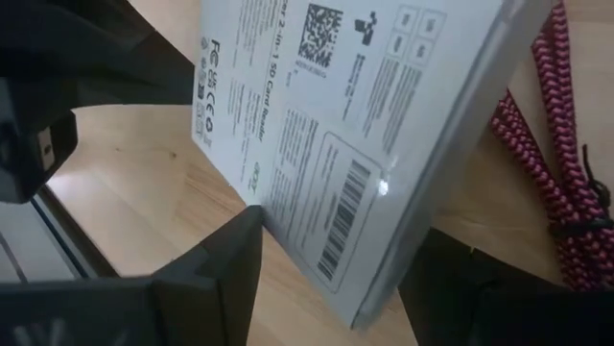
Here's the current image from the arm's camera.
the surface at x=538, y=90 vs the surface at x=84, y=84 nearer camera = The surface at x=538, y=90
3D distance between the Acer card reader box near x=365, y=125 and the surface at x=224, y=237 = 0.042 m
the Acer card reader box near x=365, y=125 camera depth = 0.069 m
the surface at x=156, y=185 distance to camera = 0.173 m
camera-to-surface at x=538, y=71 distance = 0.085 m
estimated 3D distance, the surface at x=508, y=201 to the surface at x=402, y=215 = 0.042 m
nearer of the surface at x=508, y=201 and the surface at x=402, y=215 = The surface at x=402, y=215
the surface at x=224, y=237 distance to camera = 0.074 m
